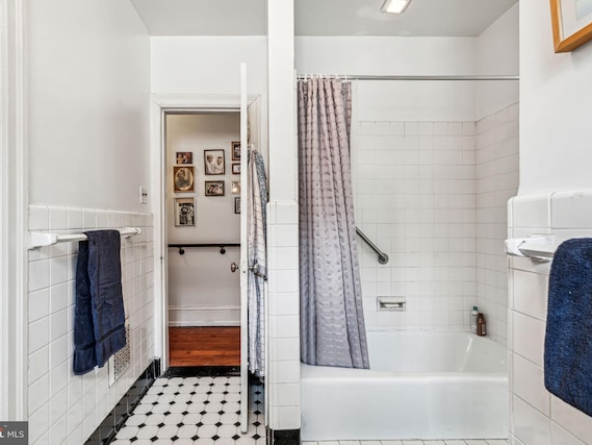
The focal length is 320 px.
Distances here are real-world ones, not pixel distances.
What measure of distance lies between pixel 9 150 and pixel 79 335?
2.54 feet

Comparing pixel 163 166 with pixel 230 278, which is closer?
pixel 163 166

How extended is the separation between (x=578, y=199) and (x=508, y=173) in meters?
1.64

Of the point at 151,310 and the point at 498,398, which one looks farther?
the point at 151,310

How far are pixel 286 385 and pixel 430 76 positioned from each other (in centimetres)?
193

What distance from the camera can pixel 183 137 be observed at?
3551mm

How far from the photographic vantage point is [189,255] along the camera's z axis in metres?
3.58

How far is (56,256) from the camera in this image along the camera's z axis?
123 centimetres

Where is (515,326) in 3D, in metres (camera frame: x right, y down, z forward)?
(0.54, 0.25, 0.79)

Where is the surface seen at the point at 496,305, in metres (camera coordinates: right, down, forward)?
(1.35, 0.56, 2.16)

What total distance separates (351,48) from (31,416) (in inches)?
105

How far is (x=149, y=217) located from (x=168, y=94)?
3.01 feet

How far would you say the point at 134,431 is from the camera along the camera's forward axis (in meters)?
1.70

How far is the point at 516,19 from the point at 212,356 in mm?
3207

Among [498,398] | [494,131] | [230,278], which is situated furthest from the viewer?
[230,278]

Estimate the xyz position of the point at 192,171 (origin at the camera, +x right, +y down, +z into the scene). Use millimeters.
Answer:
(-1164, -575, 3552)

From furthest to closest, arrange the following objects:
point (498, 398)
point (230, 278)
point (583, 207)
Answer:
point (230, 278), point (498, 398), point (583, 207)

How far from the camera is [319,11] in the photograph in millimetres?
2061

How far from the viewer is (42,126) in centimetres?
119

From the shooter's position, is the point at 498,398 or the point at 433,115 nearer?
the point at 498,398

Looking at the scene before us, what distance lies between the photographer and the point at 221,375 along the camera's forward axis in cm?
236

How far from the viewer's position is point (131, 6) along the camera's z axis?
199 centimetres

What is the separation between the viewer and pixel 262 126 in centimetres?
232
